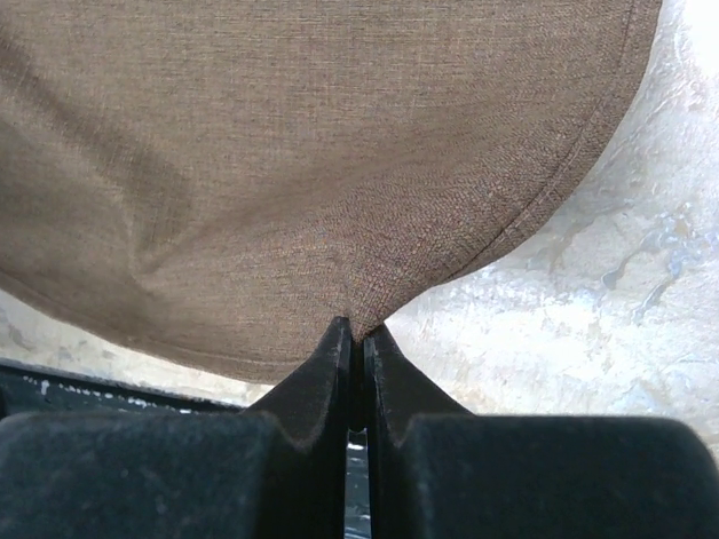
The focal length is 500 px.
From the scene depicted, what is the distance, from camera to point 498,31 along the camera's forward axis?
0.632 feet

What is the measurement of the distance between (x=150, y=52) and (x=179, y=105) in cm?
2.8

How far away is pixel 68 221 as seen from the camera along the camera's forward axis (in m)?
0.270

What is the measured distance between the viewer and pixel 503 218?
183 millimetres

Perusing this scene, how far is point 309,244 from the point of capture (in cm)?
21.9

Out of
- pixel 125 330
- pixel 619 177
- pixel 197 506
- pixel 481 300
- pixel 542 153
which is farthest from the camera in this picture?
pixel 125 330

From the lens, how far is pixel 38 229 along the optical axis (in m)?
0.277

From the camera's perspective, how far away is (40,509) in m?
0.030

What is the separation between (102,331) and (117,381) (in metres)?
0.045

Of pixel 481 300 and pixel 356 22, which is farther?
pixel 481 300

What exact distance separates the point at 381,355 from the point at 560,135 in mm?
122

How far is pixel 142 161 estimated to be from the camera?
25.2 centimetres

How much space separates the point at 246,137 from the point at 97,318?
0.144 metres

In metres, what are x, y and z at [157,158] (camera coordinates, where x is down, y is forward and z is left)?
(-0.056, 0.251, 0.102)

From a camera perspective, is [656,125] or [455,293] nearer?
[656,125]

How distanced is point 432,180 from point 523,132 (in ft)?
0.125

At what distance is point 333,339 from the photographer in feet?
0.397

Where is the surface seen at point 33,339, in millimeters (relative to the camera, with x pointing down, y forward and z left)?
(46, 327, 216)

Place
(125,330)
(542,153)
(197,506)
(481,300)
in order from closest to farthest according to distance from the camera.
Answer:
(197,506)
(542,153)
(481,300)
(125,330)

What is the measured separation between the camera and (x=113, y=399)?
31.8 cm

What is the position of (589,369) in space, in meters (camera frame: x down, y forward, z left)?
(0.046, 0.229, -0.107)
